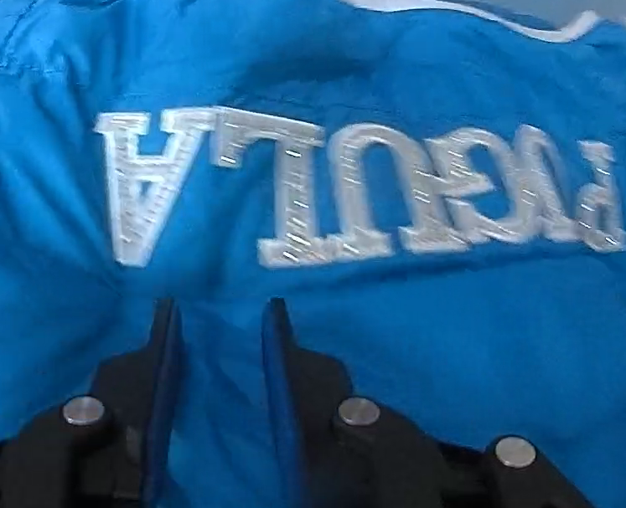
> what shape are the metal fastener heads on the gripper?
They're round.
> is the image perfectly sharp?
No, it's a bit soft, with some blur on the lettering.
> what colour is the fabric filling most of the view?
The fabric is bright blue.
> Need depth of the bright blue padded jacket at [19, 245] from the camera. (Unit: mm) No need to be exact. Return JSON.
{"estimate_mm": 137}
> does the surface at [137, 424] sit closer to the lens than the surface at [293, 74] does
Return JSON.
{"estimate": true}
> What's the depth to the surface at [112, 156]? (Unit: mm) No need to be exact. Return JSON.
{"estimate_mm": 160}
